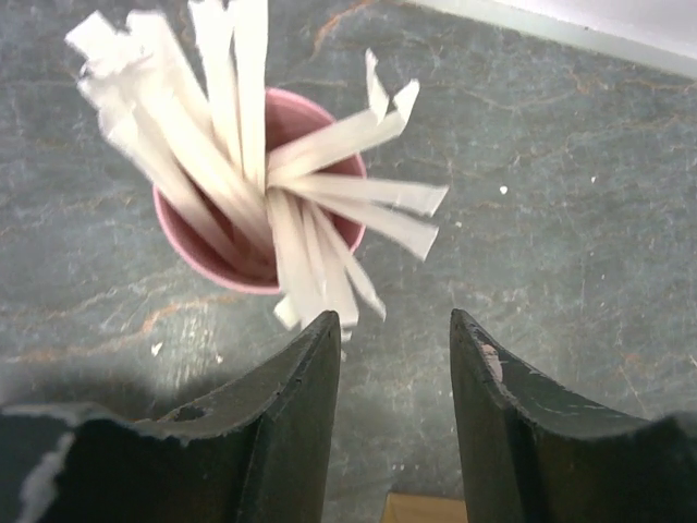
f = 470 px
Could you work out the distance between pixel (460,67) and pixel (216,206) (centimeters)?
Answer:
around 26 centimeters
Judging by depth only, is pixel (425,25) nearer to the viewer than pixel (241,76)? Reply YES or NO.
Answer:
NO
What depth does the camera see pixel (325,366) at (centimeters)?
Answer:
around 11 centimeters
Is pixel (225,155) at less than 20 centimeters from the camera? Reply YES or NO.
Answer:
NO
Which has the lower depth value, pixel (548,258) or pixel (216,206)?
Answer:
pixel (216,206)
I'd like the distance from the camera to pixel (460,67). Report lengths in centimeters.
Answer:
around 42 centimeters
